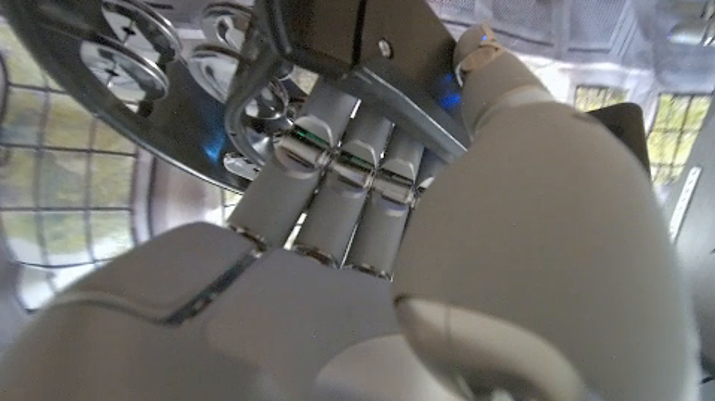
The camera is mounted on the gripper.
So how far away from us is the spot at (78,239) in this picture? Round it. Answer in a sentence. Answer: Seen from the camera, the spot at (78,239) lies at a depth of 50 centimetres.
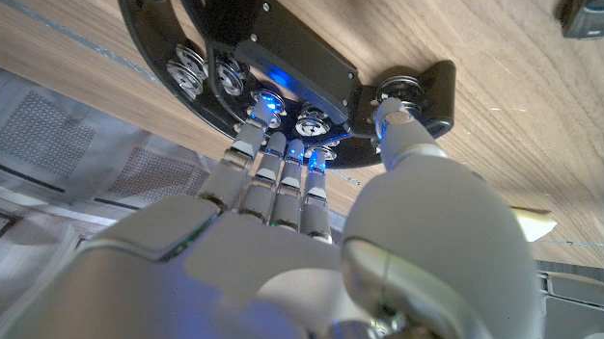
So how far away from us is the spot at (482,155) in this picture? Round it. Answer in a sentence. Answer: Seen from the camera, the spot at (482,155) lies at a depth of 24 centimetres.
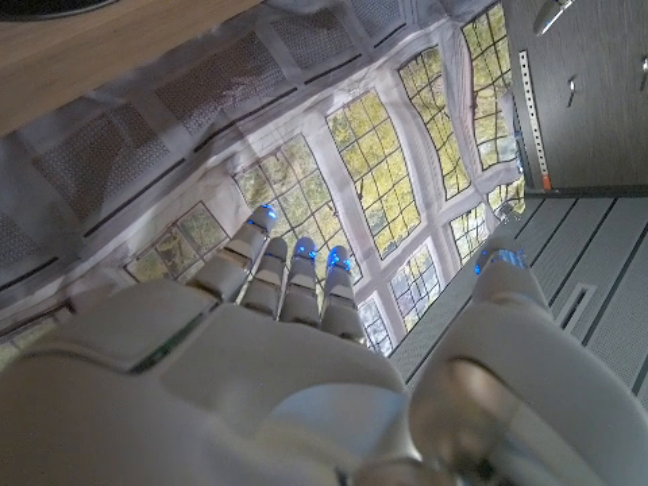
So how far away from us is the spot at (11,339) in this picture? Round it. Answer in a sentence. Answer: Seen from the camera, the spot at (11,339) lies at a depth of 44 centimetres.
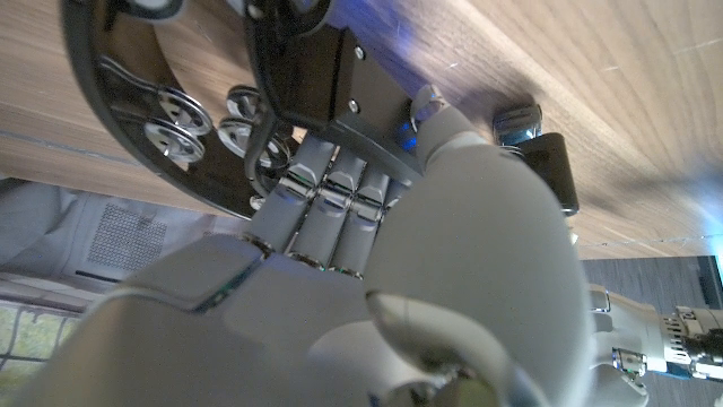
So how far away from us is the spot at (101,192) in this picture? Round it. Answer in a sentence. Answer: Seen from the camera, the spot at (101,192) lies at a depth of 49 centimetres.
